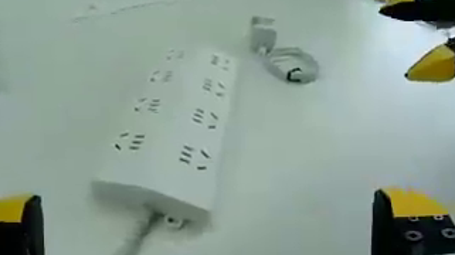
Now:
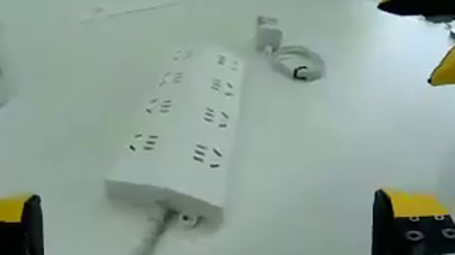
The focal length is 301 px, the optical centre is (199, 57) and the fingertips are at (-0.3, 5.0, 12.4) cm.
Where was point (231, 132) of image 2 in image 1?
[220, 133]
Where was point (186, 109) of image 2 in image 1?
[176, 109]
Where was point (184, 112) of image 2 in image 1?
[173, 112]
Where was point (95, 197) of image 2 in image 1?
[81, 197]
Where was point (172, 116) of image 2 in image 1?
[160, 116]
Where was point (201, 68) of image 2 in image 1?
[194, 68]
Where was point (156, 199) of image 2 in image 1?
[143, 201]
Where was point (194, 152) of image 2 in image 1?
[181, 153]
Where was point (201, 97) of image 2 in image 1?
[192, 97]
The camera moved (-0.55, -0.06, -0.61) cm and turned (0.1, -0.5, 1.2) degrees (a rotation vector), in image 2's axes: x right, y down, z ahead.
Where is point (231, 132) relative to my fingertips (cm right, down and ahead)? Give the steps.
Same point in image 1: (220, 133)
Lens distortion: small
With the camera's turn undone = (220, 133) rotated by (-0.1, 0.5, -1.2) degrees = (224, 133)
Disparity in x = 224 - 231 = -7 px, too small to triangulate
Depth ≈ 25.7 cm
Right of the camera ≈ 2.8 cm
Down from the camera ≈ 6.6 cm
From the fingertips = (right, down, depth) - fingertips = (2.8, 6.6, 25.7) - (-0.3, 5.0, 12.4) = (3.1, 1.6, 13.3) cm
Would the fingertips close on that exact spot? no
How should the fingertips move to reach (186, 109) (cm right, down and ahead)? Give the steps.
Same point in image 1: (176, 109)
Lens distortion: small
With the camera's turn undone = (176, 109) rotated by (-0.1, 0.5, -1.2) degrees = (180, 110)
Disparity in x = 180 - 186 = -6 px, too small to triangulate
Depth ≈ 26.4 cm
Right of the camera ≈ -1.2 cm
Down from the camera ≈ 4.7 cm
From the fingertips = (right, down, depth) - fingertips = (-1.2, 4.7, 26.4) - (-0.3, 5.0, 12.4) = (-0.9, -0.3, 14.0) cm
Would the fingertips close on that exact spot? no
